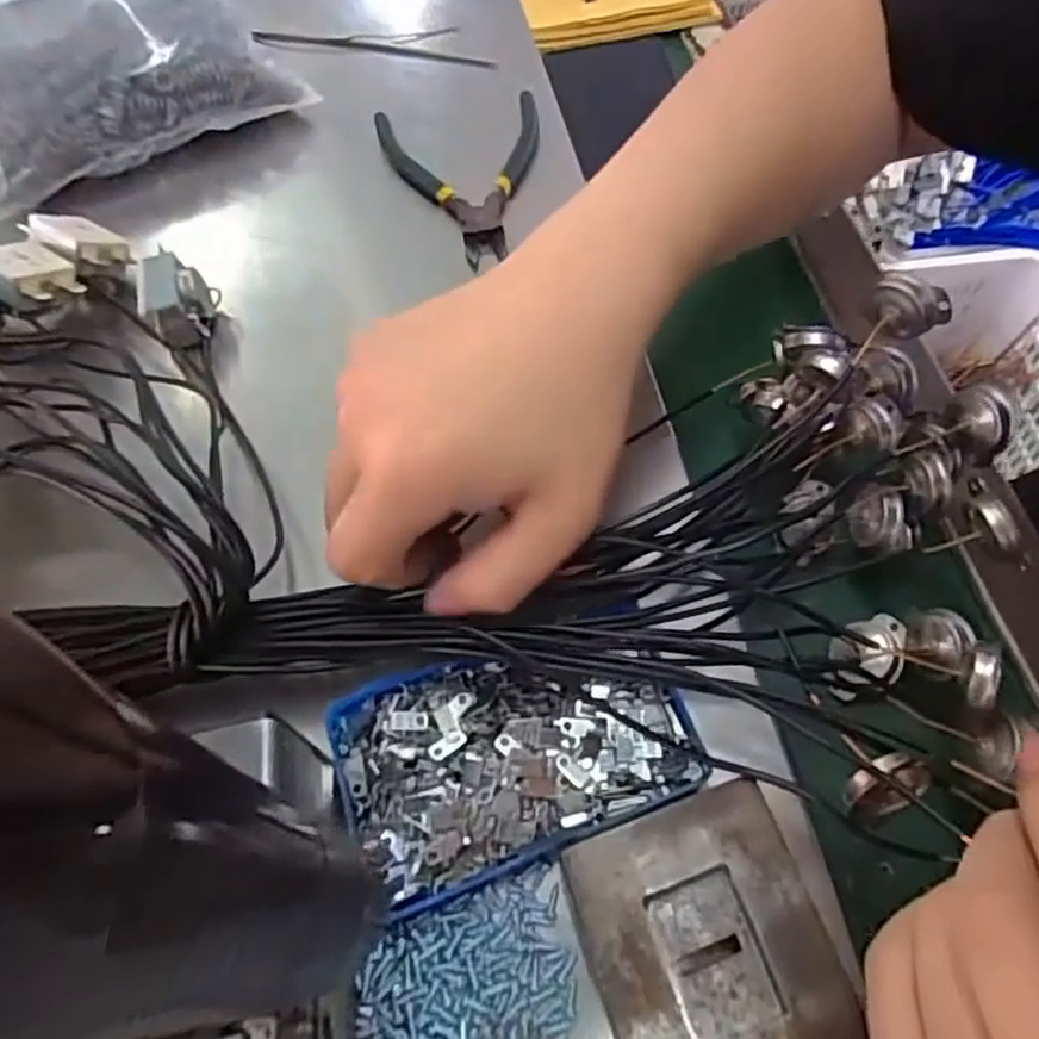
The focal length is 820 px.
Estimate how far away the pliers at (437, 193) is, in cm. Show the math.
Opposite edges: (376, 114), (502, 260)
Physical size parallel to the image plane ≈ 10.1 cm
Apparent size = sqrt((502 - 376)^2 + (260 - 114)^2) = 193 px
Distance from the camera = focal length * physical size / apparent size = 820 * 10.1 / 193 = 42.9 cm
